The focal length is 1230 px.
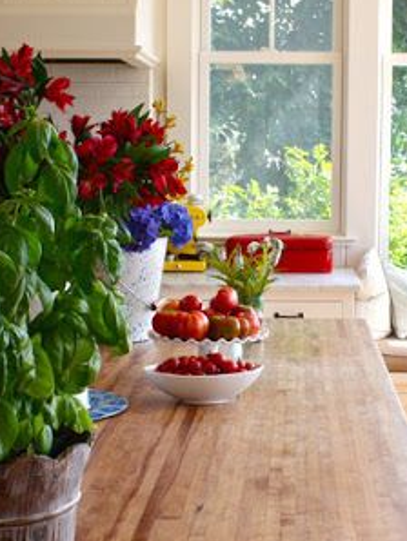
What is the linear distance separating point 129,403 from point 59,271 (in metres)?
1.13

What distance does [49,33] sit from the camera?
5.19 metres

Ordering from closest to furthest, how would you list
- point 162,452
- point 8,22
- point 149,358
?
point 162,452 → point 149,358 → point 8,22

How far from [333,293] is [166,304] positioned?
2.19 meters

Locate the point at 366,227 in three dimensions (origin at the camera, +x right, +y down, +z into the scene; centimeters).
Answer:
(77, -20, 577)

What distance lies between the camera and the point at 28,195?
4.28ft

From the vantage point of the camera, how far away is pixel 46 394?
1.20 metres

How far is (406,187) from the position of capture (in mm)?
5883

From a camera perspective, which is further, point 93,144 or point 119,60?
point 119,60

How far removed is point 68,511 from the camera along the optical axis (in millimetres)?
1316

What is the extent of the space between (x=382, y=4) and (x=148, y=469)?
14.2ft

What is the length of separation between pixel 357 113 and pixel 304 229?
2.00 ft

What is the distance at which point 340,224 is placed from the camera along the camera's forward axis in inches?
230

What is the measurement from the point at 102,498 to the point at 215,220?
14.0 ft

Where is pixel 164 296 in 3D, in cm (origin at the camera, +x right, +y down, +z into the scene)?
(-16, 11, 506)

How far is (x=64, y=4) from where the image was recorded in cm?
521

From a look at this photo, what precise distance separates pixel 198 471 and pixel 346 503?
11.0 inches

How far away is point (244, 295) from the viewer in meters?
3.36

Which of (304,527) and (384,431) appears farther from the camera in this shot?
(384,431)

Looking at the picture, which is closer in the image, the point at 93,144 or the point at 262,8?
the point at 93,144

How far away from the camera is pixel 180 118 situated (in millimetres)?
5832

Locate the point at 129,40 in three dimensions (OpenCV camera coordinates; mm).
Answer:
(-303, -953, 5155)

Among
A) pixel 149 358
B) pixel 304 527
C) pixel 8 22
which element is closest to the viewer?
pixel 304 527
